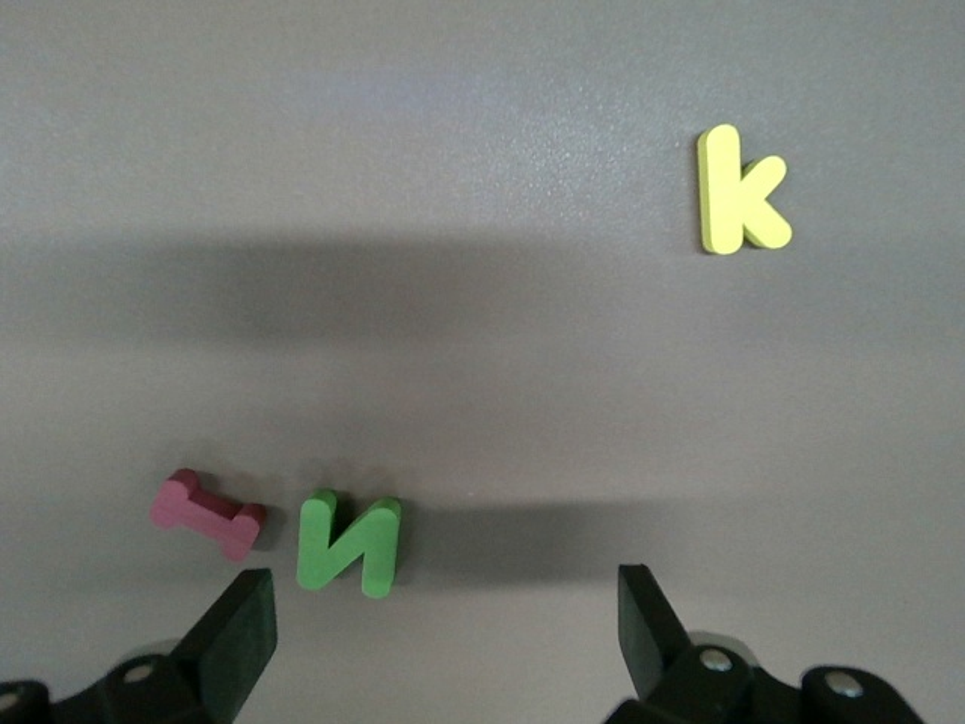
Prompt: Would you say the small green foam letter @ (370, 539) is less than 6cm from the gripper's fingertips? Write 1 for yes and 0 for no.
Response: 1

